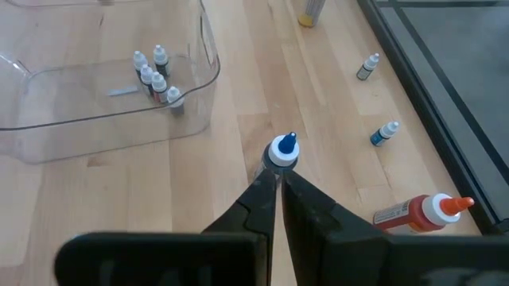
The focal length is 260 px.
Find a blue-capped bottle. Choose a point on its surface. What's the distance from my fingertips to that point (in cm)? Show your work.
Where the fingertips would meet: pixel (279, 187), depth: about 10.9 cm
Blue-capped bottle: pixel (280, 157), depth: about 23.6 cm
Forward = object depth - fingertip depth = 23.6 - 10.9 = 12.7 cm
Right of the fingertips: about 1.3 cm
Down from the fingertips: about -0.5 cm
Distance = sqrt(forward^2 + right^2 + down^2) = sqrt(12.7^2 + 1.3^2 + (-0.5)^2) = 12.8 cm
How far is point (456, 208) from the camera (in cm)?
22.9
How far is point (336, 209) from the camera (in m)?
0.07
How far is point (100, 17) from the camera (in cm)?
40.8
